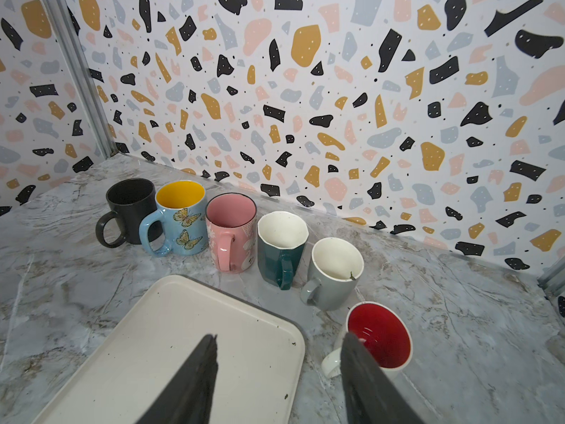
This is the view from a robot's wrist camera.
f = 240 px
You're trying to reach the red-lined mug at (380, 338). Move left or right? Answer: right
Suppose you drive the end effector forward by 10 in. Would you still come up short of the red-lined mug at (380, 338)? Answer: No
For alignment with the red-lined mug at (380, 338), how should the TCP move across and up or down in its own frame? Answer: Right: 6.1 in, down: 9.1 in
